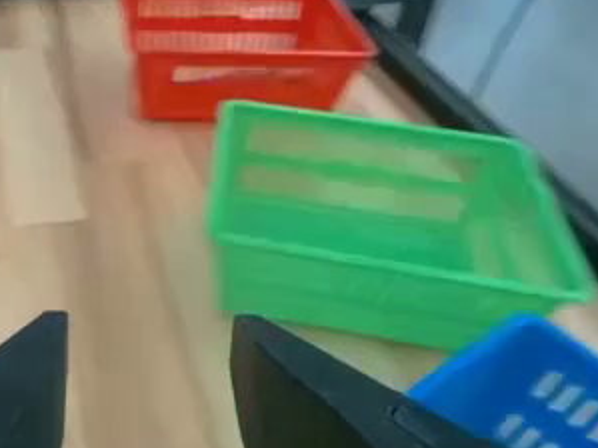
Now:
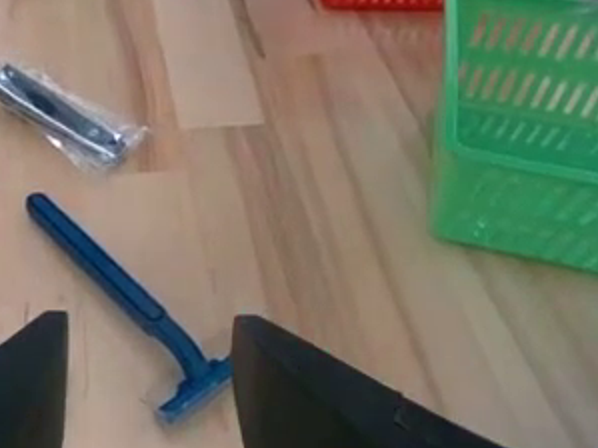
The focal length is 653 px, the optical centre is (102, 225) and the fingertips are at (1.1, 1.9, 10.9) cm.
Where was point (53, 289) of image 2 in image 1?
out of view
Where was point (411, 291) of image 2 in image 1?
[201, 358]
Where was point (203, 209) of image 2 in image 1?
[26, 293]
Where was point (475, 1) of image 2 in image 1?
[245, 115]
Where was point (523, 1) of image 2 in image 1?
[280, 116]
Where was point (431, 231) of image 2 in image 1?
[220, 305]
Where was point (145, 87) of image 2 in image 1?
out of view
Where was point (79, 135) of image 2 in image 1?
out of view
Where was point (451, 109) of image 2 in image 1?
[213, 201]
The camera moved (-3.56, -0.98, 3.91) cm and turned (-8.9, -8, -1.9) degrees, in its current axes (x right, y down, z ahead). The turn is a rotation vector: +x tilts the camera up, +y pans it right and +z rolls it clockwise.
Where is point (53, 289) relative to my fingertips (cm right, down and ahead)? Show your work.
Same point in image 1: out of view, so can't triangulate
Depth by eye ≈ 25.6 cm
Right of the camera = (x - centre x) × depth / focal length = (53 - 102) × 25.6 / 653 = -1.9 cm
Down from the camera = (y - centre y) × depth / focal length = (289 - 225) × 25.6 / 653 = 2.5 cm
From the fingertips = (right, down, depth) - fingertips = (-1.9, 2.5, 25.6) - (1.1, 1.9, 10.9) = (-3.0, 0.6, 14.7) cm
If I closed now, would that point be between the fingertips? no
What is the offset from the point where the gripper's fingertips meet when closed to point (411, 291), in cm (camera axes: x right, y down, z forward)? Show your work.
Same point in image 1: (201, 358)
Lens distortion: small
Corrected for the turn = (201, 358) rotated by (8.9, 8, 1.9) degrees = (291, 262)
Parallax in x = 291 - 411 = -120 px
Pixels from centre = 291 - 102 = 189 px
Depth = (focal length × move right - pixels from centre × move ahead) / parallax = (653 × (-3.56) - 189 × 3.91) / (-120) = (-2324.68 - 738.99) / (-120) = -3063.67 / (-120) = 25.5 cm
Right of the camera = (x - centre x) × depth / focal length = (411 - 102) × 25.5 / 653 = 12.1 cm
Down from the camera = (y - centre y) × depth / focal length = (291 - 225) × 25.5 / 653 = 2.6 cm
From the fingertips = (right, down, depth) - fingertips = (12.1, 2.6, 25.5) - (1.1, 1.9, 10.9) = (11.0, 0.7, 14.6) cm
If I closed now, would that point be between the fingertips? no
